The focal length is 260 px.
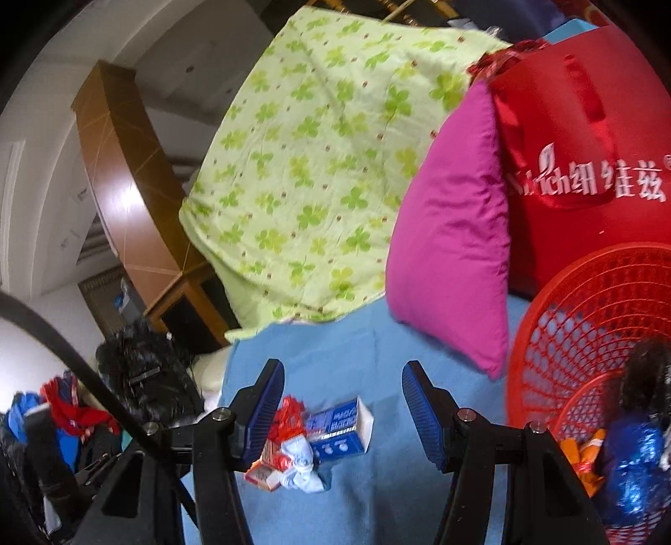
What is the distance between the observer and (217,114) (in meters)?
2.58

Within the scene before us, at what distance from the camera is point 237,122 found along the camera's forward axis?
0.94 meters

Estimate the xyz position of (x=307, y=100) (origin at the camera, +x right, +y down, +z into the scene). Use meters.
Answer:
(-0.135, -0.825, 0.855)

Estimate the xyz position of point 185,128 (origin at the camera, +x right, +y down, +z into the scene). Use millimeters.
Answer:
(-1892, -2060, 2264)

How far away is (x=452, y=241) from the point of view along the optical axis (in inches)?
11.59

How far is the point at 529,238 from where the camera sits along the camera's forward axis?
0.934 ft

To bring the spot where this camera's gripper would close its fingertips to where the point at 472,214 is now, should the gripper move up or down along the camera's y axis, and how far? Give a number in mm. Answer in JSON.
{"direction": "up", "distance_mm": 133}

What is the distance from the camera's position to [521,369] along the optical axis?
0.12 metres

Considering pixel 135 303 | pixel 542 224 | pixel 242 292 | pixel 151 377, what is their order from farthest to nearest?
pixel 135 303 > pixel 242 292 > pixel 151 377 > pixel 542 224

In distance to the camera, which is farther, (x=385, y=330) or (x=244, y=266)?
(x=244, y=266)

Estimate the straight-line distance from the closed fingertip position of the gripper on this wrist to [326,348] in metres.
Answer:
0.50

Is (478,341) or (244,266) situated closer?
(478,341)

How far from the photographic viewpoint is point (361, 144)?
2.449 feet

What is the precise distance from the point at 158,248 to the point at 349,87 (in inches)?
40.34

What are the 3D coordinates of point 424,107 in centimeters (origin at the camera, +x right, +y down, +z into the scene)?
(20.8, -46.3, 48.7)

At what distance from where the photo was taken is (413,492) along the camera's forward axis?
0.662 feet

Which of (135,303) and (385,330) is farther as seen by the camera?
(135,303)

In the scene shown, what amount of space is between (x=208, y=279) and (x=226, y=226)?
0.27 m

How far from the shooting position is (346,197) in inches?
37.55

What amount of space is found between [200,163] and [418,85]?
4.10 m

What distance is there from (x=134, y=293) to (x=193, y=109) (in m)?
3.11

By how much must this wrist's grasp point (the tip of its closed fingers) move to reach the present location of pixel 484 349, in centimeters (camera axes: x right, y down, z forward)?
(17.6, 2.8, 14.7)

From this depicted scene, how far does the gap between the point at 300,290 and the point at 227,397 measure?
1.491 ft

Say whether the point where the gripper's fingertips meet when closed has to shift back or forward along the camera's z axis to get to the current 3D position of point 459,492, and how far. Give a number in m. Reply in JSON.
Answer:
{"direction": "back", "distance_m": 0.083}

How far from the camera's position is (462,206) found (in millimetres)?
277

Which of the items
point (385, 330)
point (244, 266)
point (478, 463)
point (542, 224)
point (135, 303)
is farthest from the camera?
point (135, 303)

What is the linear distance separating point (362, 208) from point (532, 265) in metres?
0.73
